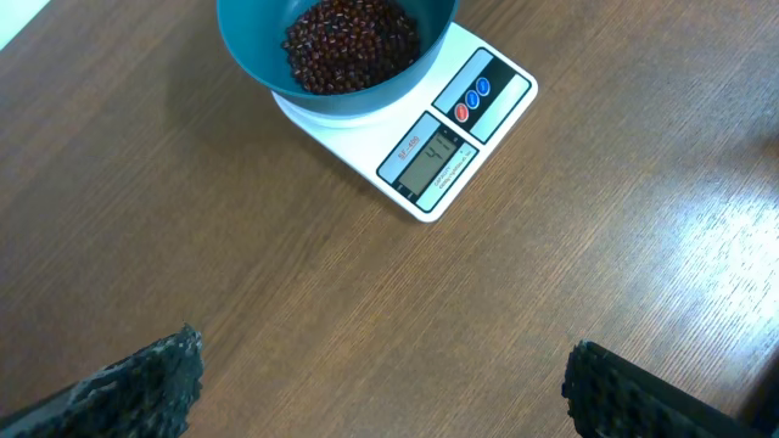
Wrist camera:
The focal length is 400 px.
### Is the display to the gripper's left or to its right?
right

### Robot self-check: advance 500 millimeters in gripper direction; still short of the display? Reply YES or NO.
NO

